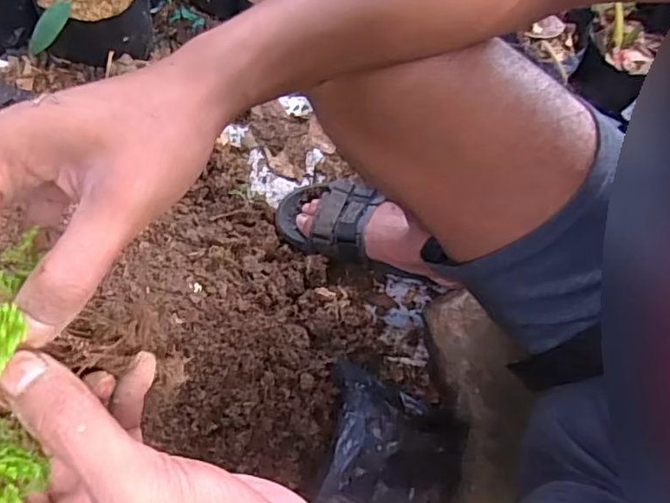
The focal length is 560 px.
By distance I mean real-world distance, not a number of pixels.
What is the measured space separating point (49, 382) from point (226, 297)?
503mm

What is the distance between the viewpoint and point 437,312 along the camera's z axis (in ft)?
2.488

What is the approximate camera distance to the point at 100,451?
0.582 ft

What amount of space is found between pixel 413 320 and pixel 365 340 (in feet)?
0.250

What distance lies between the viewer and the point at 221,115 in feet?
0.770

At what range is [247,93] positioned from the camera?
0.809ft

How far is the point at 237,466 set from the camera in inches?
24.94

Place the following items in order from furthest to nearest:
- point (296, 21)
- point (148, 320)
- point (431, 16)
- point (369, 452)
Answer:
1. point (369, 452)
2. point (148, 320)
3. point (431, 16)
4. point (296, 21)

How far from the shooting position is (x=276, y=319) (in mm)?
722

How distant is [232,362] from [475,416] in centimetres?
28.1

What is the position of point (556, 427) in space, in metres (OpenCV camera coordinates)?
(0.181, 0.143, 0.520)

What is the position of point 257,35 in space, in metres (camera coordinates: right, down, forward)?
(-0.035, -0.097, 0.239)

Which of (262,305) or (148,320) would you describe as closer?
(148,320)

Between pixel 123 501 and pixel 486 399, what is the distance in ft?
1.828

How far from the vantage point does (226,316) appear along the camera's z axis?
667mm

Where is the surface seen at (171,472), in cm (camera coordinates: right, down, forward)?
(-5.4, 7.1, 18.7)

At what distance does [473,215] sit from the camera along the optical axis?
42.4 centimetres

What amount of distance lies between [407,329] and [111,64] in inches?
22.21

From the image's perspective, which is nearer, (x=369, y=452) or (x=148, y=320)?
(x=148, y=320)

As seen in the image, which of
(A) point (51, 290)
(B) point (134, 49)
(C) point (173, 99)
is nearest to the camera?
(A) point (51, 290)

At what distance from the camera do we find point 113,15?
2.305 ft

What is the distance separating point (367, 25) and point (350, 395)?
488 mm

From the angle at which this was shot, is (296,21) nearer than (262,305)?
Yes
